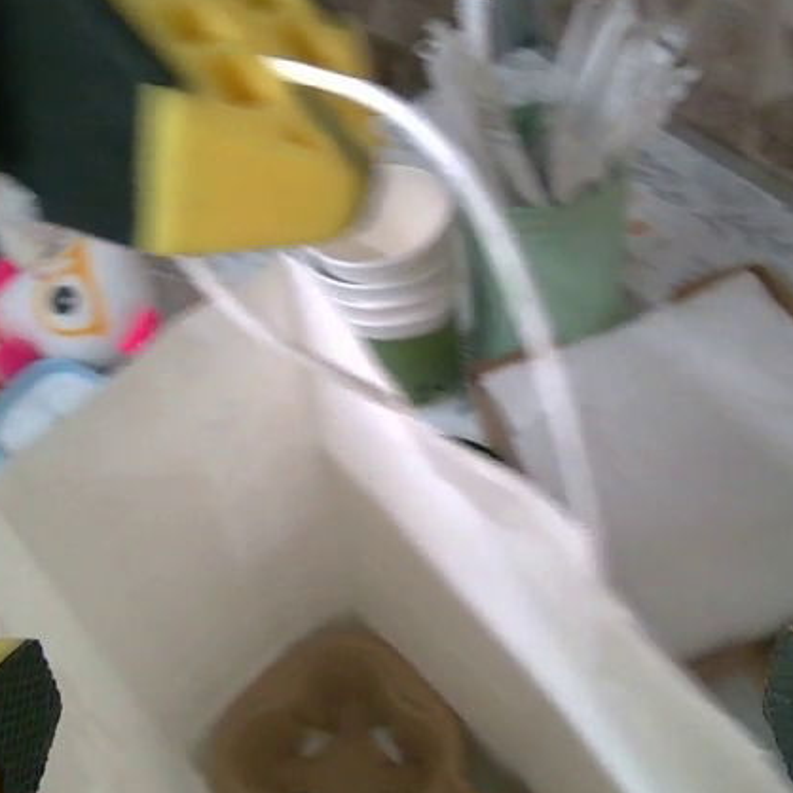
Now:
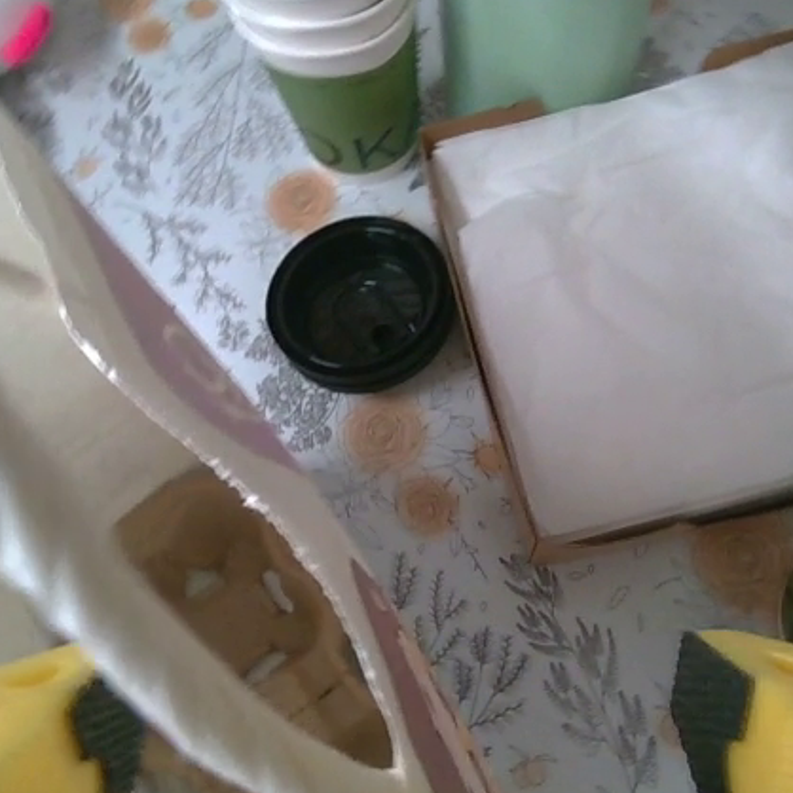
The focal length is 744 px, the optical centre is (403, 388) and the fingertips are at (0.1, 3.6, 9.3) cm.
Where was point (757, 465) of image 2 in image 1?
[786, 590]
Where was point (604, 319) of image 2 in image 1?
[641, 494]
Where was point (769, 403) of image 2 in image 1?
[782, 539]
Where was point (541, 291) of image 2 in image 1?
[587, 478]
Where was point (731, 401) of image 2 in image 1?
[753, 542]
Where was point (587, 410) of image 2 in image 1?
[643, 566]
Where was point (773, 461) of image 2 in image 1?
out of view
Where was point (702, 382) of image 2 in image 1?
[728, 531]
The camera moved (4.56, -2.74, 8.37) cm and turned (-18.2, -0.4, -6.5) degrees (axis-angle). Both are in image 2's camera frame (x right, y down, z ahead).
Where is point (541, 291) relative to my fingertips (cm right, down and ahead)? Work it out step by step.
Same point in image 1: (587, 478)
Lens distortion: small
Without the rotation = (587, 478) rotated by (18.2, 0.4, 6.5) degrees = (596, 261)
Disparity in x = 596 - 541 = 55 px
Pixels from centre = 596 - 403 = 193 px
Depth = (focal length · move right - pixels from centre · move ahead) / disparity = (744 · 4.56 - 193 · 8.37) / 55 = (3392.64 - 1615.41) / 55 = 1777.23 / 55 = 32.3 cm
Right of the camera = (x - centre x) · depth / focal length = (541 - 403) · 32.3 / 744 = 6.0 cm
Down from the camera = (y - centre y) · depth / focal length = (291 - 388) · 32.3 / 744 = -4.2 cm
Offset = (right, down, depth) - fingertips = (6.0, -4.2, 32.3) - (0.1, 3.6, 9.3) = (5.9, -7.8, 23.0) cm
Between the fingers? no
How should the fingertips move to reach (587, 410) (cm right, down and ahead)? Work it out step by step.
Same point in image 1: (643, 566)
Lens distortion: small
Without the rotation = (643, 566) rotated by (18.2, 0.4, 6.5) degrees = (634, 352)
Disparity in y = 352 - 410 = -58 px
Pixels from centre = 352 - 388 = -36 px
Depth = (focal length · move down - pixels from centre · move ahead) / disparity = (744 · (-2.74) - (-36) · 8.37) / (-58) = (-2038.56 - (-301.32)) / (-58) = -1737.24 / (-58) = 30.0 cm
Right of the camera = (x - centre x) · depth / focal length = (587 - 403) · 30.0 / 744 = 7.4 cm
Down from the camera = (y - centre y) · depth / focal length = (410 - 388) · 30.0 / 744 = 0.9 cm
Offset = (right, down, depth) - fingertips = (7.4, 0.9, 30.0) - (0.1, 3.6, 9.3) = (7.3, -2.7, 20.7) cm
Between the fingers? no
